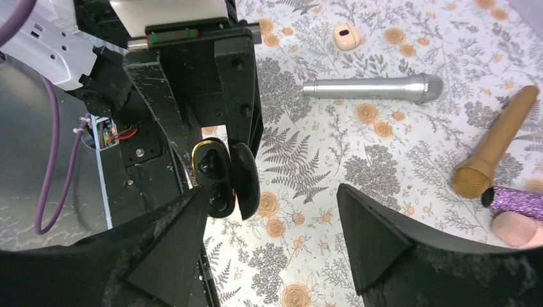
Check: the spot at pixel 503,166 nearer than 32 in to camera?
Yep.
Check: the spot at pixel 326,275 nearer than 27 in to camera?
Yep.
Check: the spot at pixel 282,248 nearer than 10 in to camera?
Nope.
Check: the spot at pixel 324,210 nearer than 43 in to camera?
Yep.
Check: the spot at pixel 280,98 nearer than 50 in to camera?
Yep.
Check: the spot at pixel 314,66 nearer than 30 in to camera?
Yep.
